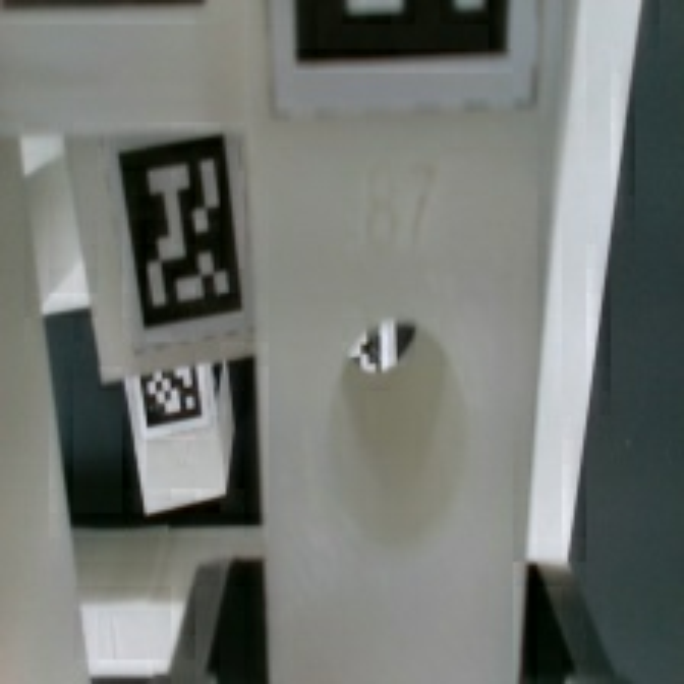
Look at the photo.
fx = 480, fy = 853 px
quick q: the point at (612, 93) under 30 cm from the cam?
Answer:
Yes.
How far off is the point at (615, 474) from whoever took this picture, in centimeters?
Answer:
23.0 cm.
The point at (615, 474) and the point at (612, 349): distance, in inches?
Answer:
1.5 in.
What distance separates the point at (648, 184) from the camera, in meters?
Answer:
0.201 m.
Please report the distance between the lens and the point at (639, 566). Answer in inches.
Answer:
9.6 in.
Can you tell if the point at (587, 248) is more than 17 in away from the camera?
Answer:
No.
